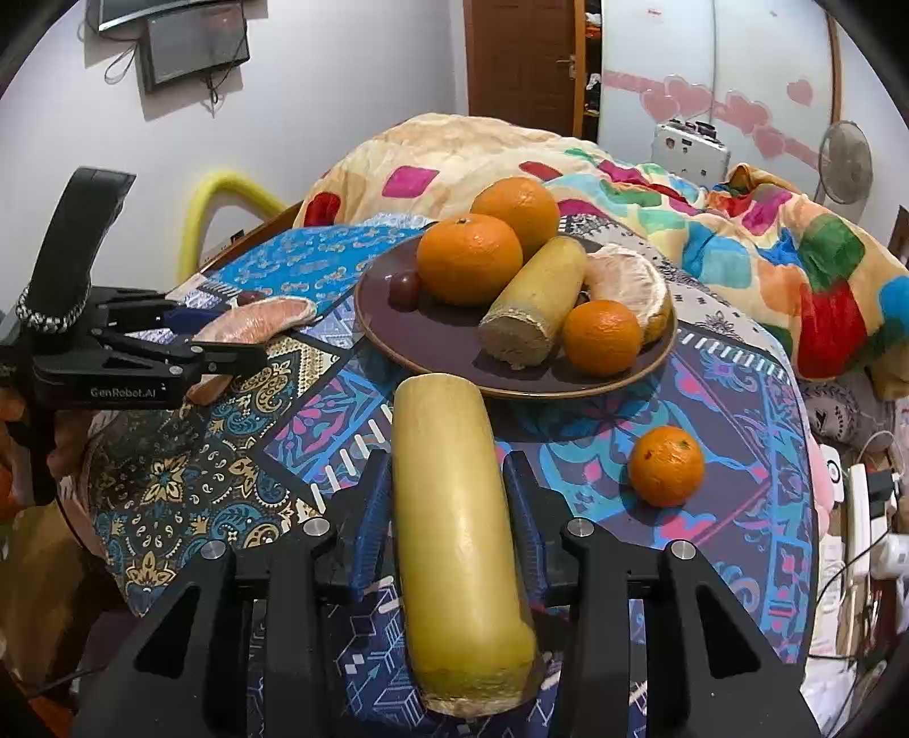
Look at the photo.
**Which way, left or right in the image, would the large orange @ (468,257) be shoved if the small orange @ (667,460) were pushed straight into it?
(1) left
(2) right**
1

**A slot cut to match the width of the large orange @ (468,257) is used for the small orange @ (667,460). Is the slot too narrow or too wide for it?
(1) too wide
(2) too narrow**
1

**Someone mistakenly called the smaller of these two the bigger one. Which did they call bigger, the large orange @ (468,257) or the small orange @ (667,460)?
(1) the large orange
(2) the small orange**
2

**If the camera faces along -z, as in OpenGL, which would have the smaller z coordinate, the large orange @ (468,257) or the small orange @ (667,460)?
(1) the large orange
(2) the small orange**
1

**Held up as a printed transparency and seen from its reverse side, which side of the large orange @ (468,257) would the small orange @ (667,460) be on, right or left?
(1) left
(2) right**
1

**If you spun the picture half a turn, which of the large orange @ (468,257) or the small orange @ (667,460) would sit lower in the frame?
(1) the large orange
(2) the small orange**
1

